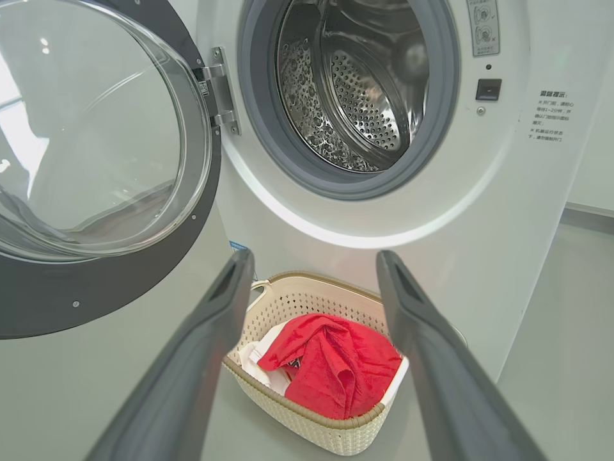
(1) Guess how far the spot at pixel (499,168) is from the lens. Give it in millimetres.
Solution: About 356mm.
(2) By what amount is the spot at pixel (33,359) deeper than the spot at pixel (274,72) (millimetres)?
Solution: About 165mm.
(3) I need the actual distance from the spot at pixel (191,33) to the spot at pixel (499,168), not the on-screen one. Give it in millimetres.
Solution: About 477mm.
(4) What is the direct line distance between the spot at pixel (497,263) and the spot at pixel (274,130) (millimetres)?
Solution: About 396mm.
